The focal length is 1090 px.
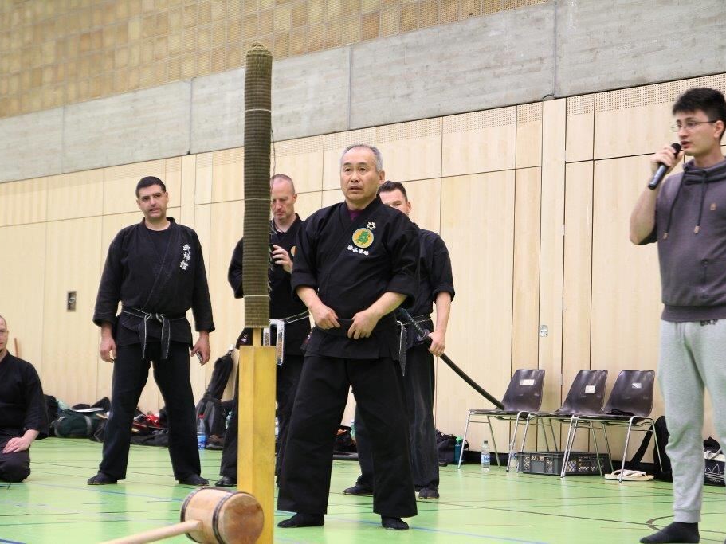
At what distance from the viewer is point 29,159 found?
603 inches

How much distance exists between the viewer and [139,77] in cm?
1405

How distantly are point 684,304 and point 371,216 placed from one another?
145cm

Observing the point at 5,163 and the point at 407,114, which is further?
the point at 5,163

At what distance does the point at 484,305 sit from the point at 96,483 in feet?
15.7

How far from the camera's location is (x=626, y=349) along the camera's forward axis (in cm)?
944

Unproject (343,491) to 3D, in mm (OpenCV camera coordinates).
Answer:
(-116, 1327, 6590)

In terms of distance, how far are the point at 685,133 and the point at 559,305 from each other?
5.67 metres

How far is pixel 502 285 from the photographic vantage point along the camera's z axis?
10367 mm

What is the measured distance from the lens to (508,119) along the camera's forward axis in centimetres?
1041

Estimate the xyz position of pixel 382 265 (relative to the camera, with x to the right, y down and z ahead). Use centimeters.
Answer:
(9, -3, 491)

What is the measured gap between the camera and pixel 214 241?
1306cm

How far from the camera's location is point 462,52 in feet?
35.4

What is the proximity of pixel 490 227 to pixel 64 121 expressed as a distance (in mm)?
7047

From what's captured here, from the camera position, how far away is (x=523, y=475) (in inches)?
349

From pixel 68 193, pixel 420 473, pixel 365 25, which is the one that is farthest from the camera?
pixel 68 193

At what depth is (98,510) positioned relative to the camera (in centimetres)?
532

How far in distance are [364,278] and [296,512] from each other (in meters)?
1.07

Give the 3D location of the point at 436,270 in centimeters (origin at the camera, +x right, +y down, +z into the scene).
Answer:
(43, -1, 644)

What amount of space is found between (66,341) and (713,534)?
11.4m

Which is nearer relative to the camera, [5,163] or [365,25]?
[365,25]

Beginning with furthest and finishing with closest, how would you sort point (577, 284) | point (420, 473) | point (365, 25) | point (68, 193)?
point (68, 193) → point (365, 25) → point (577, 284) → point (420, 473)
